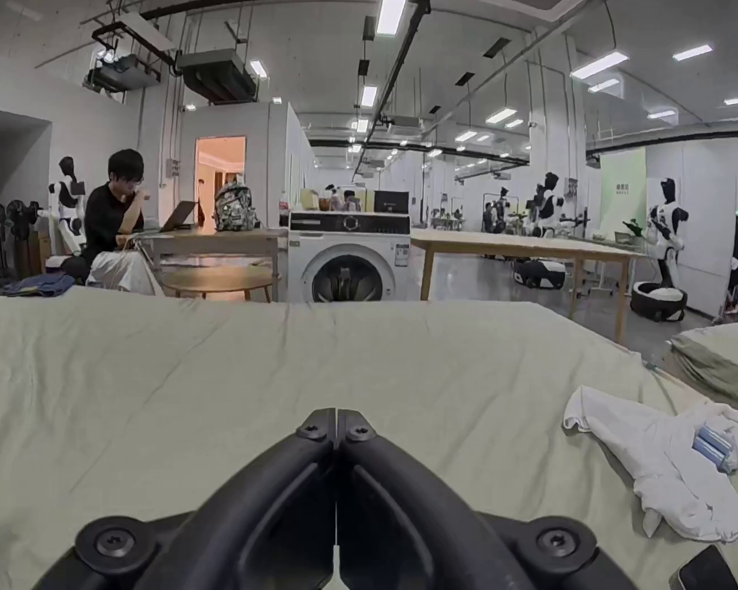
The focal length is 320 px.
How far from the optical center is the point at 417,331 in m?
0.781

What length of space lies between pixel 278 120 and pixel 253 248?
538.4 centimetres

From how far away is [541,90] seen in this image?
5.248 metres

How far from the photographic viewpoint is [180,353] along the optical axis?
1.858 ft

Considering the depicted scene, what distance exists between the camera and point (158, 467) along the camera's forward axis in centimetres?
29.2

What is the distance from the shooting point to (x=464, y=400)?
0.497 m

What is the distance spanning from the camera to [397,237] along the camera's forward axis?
1509mm

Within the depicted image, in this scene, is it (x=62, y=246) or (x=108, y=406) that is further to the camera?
(x=62, y=246)

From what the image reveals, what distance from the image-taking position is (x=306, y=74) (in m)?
6.942

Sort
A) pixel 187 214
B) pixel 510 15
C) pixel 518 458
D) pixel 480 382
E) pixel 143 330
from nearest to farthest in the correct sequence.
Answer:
1. pixel 518 458
2. pixel 480 382
3. pixel 143 330
4. pixel 187 214
5. pixel 510 15

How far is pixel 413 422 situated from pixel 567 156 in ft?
23.494

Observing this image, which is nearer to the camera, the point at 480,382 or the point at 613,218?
the point at 480,382

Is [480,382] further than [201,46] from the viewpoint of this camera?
No

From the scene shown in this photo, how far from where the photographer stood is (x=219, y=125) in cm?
549.6

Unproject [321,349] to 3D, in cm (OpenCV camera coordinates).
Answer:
(-9.8, 11.4, 65.6)

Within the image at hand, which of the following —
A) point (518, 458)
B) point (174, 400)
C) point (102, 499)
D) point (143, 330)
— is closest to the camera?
point (102, 499)

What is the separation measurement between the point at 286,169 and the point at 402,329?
20.371 feet

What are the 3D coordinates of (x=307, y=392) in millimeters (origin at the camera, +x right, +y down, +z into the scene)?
(-98, 160, 503)

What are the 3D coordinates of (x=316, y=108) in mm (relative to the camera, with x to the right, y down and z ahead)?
(-1299, -4935, 7456)

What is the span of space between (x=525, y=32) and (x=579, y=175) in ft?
11.267

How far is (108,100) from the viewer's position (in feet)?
12.384

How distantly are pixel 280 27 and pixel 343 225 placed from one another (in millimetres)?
7013

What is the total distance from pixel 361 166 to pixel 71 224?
6.713 meters
